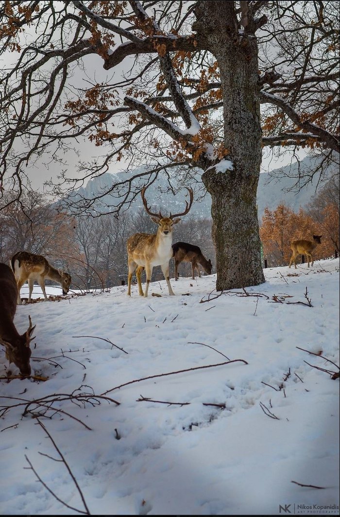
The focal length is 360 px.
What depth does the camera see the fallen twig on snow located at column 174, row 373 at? It's roughly 2.75 metres from the lens.
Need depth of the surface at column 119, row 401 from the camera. I'd estimate 2.99 metres.
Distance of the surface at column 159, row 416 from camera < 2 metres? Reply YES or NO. NO
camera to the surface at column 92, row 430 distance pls The depth is 2.72 metres.
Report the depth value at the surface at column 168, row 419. Approximately 2.91 metres.
